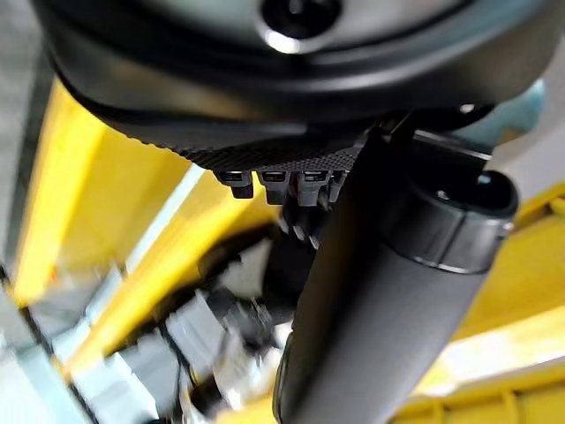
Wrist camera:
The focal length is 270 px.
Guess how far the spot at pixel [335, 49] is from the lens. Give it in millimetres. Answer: approx. 48 mm
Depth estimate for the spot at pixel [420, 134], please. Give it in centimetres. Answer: approx. 6.0 cm
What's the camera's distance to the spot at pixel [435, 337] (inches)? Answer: approx. 2.9 in
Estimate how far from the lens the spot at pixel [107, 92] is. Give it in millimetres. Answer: approx. 58 mm
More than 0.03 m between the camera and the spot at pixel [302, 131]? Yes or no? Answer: yes
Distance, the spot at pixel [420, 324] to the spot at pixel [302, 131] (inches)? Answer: approx. 2.3 in
